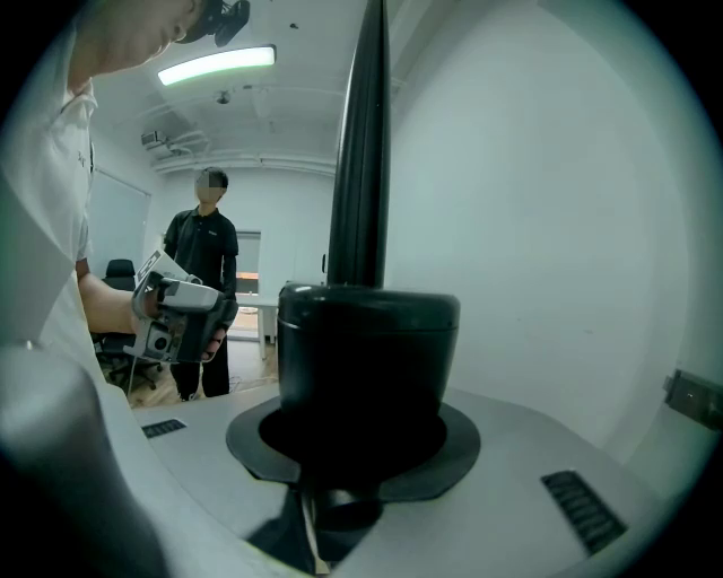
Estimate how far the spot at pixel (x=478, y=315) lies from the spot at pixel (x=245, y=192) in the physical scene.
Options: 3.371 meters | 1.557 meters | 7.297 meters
3.371 meters
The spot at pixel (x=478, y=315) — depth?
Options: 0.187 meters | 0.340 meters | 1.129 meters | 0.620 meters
0.620 meters
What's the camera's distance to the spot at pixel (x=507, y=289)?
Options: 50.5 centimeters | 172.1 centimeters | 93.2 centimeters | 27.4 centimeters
50.5 centimeters
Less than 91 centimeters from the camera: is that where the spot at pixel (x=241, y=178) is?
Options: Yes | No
No
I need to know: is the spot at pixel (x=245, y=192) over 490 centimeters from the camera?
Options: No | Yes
No
